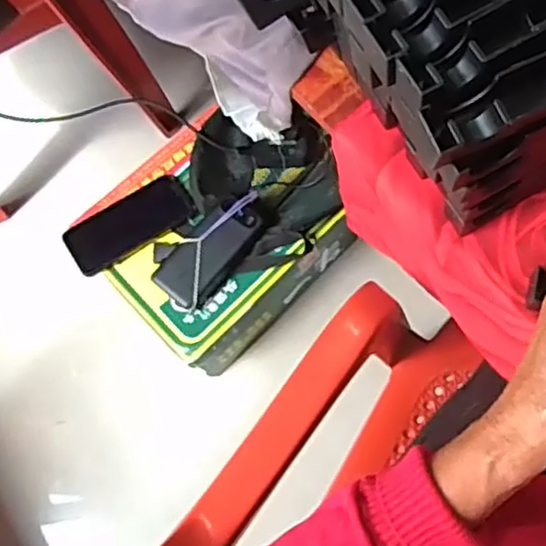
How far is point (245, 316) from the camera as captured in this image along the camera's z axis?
3.124ft

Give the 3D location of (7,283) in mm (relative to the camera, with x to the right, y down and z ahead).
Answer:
(-401, 6, 1137)

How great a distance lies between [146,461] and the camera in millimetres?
1099

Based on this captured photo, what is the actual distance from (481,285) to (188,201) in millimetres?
614

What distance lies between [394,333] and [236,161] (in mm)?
455

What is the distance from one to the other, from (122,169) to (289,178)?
32.7 cm

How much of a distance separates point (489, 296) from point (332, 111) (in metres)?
0.18

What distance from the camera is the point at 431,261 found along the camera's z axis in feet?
1.54

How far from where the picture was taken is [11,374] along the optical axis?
1097 mm

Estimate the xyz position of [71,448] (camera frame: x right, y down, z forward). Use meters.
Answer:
(-0.285, 0.252, 1.092)

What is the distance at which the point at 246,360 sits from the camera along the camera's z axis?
1032 mm

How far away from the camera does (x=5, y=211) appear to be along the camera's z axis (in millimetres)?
1181

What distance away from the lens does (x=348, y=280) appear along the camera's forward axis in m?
1.03

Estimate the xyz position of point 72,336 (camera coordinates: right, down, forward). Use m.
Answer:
(-0.294, 0.088, 1.106)

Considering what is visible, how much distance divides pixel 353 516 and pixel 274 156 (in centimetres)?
72.2

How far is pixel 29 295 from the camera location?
111.9 cm

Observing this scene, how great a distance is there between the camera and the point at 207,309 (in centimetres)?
93.2

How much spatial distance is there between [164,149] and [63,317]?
307 millimetres
